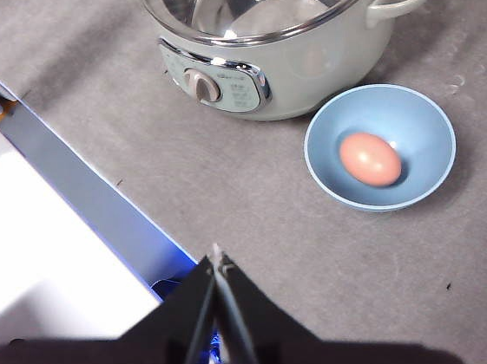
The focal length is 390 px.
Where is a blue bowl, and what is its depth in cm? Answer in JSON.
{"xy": [423, 146], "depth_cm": 36.1}
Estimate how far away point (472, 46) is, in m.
0.410
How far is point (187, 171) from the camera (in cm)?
44.4
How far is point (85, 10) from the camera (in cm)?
59.1
